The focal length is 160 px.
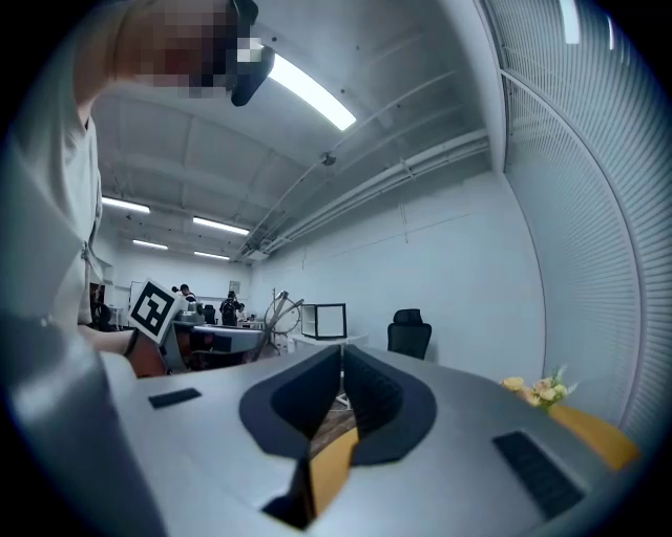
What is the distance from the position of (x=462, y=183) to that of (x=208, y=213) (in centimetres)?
546.2

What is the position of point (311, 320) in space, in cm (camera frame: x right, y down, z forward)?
(-44.0, 76.7, 216.6)

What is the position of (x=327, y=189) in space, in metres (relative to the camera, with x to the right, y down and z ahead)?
(-0.314, -1.609, 3.077)

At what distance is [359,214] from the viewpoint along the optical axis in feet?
8.920

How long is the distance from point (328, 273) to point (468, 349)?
8.165 ft

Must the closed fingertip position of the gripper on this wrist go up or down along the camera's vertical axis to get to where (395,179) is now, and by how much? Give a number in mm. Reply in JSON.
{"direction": "up", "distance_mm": 1158}

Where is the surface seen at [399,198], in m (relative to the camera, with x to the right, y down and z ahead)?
(0.866, -1.032, 2.211)

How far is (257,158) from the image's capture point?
2335 millimetres

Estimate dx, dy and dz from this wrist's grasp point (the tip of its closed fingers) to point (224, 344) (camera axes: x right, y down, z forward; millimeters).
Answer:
(-148, 49, 60)

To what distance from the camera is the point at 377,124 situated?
5.864 feet

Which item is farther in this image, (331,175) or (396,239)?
(331,175)

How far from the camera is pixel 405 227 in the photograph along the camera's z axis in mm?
2089

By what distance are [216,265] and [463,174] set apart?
704.0 cm

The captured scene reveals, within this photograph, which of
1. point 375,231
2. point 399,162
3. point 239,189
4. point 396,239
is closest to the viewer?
point 399,162

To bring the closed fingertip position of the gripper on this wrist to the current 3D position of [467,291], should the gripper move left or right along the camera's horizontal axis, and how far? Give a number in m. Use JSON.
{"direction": "right", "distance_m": 1.358}

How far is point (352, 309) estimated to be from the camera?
2504mm

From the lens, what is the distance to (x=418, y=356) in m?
1.381

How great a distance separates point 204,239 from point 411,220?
6.206 metres

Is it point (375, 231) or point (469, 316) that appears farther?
point (375, 231)

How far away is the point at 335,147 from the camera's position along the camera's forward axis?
159.1 cm

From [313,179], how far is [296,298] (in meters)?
2.633

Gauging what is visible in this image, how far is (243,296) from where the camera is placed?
17.528 feet

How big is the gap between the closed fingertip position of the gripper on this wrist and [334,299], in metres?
2.753

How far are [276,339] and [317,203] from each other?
356.4cm

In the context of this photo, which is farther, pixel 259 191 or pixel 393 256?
pixel 259 191

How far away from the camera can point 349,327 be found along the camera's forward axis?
8.186ft

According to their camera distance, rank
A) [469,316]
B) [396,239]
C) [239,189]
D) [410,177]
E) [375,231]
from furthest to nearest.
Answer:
[239,189] → [375,231] → [396,239] → [410,177] → [469,316]
